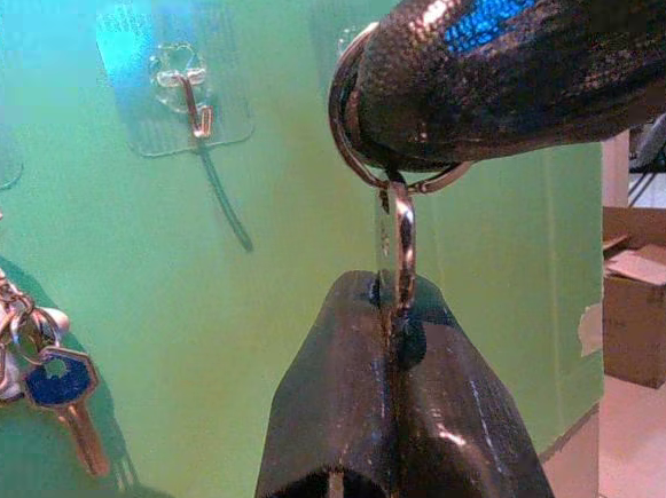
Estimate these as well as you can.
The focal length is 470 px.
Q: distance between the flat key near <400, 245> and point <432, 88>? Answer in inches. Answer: Around 0.9 inches.
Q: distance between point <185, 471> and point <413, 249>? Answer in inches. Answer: Around 7.2 inches.
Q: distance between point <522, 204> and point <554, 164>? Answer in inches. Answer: Around 1.9 inches.
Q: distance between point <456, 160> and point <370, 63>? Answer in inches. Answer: Around 0.7 inches.
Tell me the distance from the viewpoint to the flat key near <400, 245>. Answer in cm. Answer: Around 7.1 centimeters.
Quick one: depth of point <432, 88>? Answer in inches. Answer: Around 2.3 inches.
